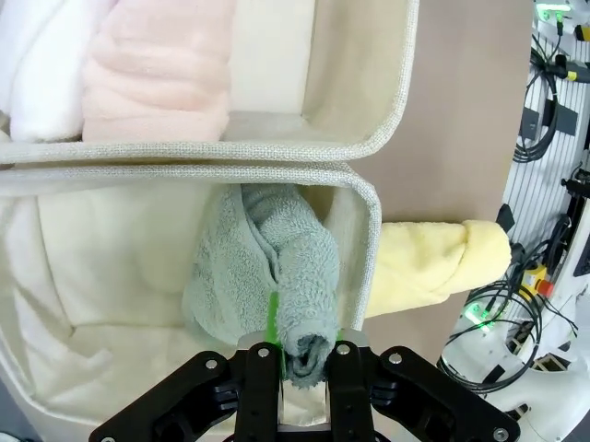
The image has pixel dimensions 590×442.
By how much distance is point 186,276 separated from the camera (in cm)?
30.8

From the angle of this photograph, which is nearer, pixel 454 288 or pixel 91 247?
pixel 91 247

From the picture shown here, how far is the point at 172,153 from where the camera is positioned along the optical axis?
14.4cm

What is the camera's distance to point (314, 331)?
0.376 ft

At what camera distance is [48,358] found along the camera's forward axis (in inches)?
9.35

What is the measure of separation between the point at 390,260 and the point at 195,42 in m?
0.229

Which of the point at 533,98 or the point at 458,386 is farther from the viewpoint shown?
the point at 533,98

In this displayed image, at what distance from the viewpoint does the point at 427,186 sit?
0.349 metres

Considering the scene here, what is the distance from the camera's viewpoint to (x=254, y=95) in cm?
26.0

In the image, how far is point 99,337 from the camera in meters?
0.286

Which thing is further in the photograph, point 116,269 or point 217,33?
point 116,269

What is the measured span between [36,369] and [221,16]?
329 mm

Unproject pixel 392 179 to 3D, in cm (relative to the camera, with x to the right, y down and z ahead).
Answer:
(10.0, -4.8, 33.3)

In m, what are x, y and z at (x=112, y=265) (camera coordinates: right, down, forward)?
(-0.173, 0.038, 0.283)

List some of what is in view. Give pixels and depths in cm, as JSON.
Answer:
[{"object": "sage-green cone towel", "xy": [268, 267], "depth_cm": 17.2}]

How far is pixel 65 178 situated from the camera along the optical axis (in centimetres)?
14.0

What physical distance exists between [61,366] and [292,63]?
1.155 ft

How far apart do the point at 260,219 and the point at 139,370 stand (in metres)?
0.207
